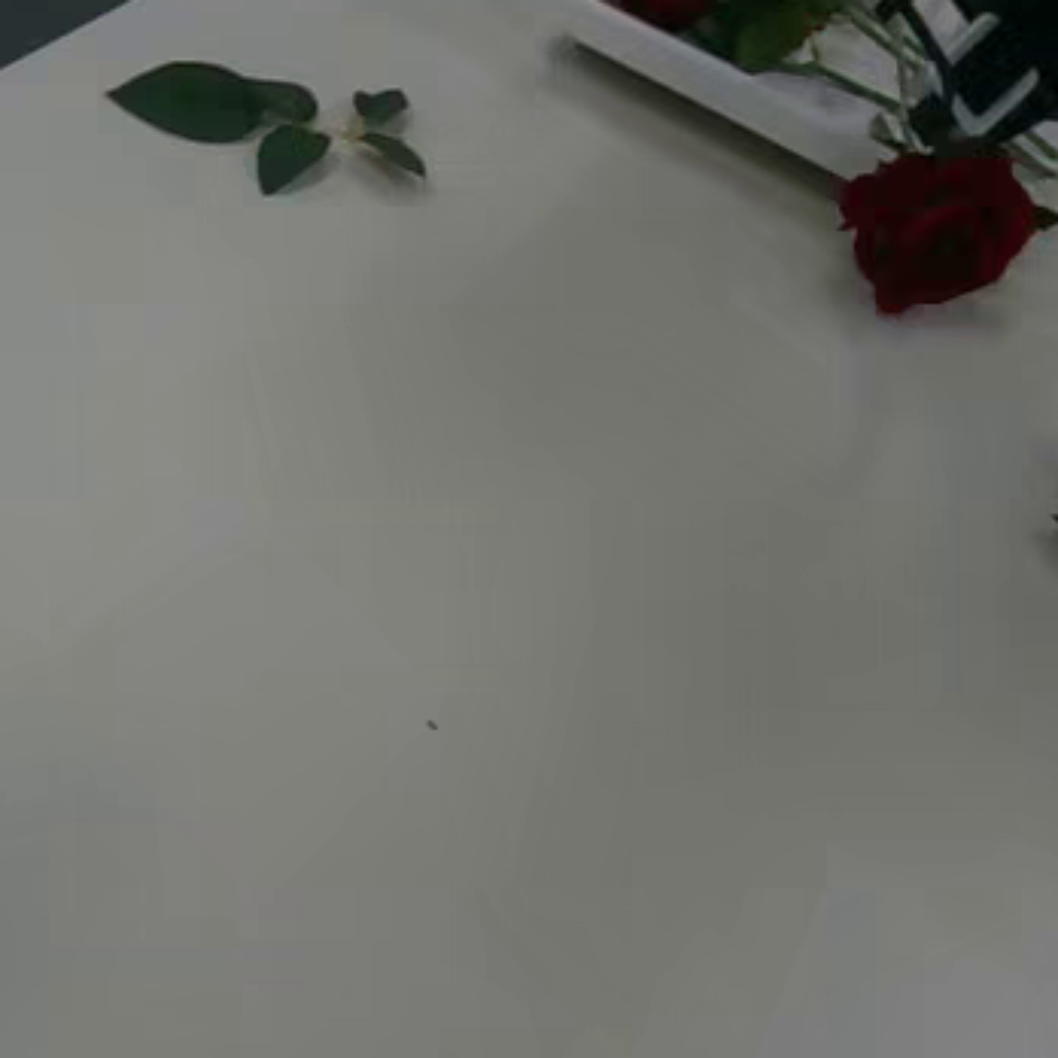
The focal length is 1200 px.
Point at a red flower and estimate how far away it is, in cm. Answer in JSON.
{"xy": [940, 223], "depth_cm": 61.5}
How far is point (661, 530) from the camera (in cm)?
51.1
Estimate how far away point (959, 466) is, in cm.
58.6
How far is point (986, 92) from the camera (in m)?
0.578
